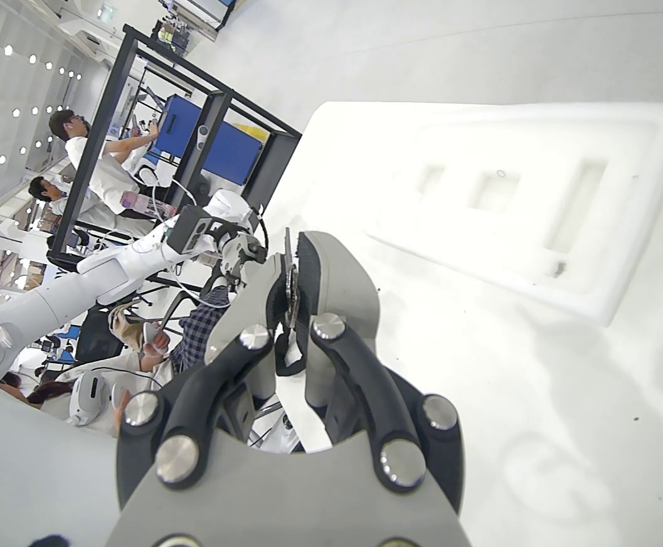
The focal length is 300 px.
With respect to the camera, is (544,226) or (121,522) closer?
(121,522)

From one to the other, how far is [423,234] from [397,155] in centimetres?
18.1

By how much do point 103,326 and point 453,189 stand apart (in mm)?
2541

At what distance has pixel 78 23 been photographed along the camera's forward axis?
3.94 meters

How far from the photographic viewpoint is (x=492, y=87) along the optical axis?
1.06 meters

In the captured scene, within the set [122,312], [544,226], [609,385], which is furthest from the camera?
[122,312]

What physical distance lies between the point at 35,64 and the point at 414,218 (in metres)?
6.75

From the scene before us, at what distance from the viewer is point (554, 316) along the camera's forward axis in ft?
1.05

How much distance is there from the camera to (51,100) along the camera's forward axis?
13.865ft

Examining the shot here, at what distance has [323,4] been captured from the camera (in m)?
2.19

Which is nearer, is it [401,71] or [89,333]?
[401,71]

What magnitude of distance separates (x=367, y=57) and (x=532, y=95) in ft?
3.37

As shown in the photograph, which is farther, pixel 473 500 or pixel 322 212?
pixel 322 212

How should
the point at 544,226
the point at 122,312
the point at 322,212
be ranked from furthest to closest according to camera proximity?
the point at 122,312 → the point at 322,212 → the point at 544,226

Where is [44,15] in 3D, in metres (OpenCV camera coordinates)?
(-4.264, -3.844, 3.463)

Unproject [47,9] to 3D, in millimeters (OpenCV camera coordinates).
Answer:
(-4106, -3845, 3362)

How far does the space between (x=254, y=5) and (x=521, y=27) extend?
12.930ft

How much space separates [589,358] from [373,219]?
0.30m

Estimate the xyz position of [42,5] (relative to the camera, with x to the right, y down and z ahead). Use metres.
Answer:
(-4.017, -3.741, 3.204)

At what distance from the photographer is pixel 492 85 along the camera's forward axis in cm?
106.2

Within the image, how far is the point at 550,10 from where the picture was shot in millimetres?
960

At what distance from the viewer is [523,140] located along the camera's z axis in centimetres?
34.5

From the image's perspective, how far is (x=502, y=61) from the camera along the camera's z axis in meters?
1.05
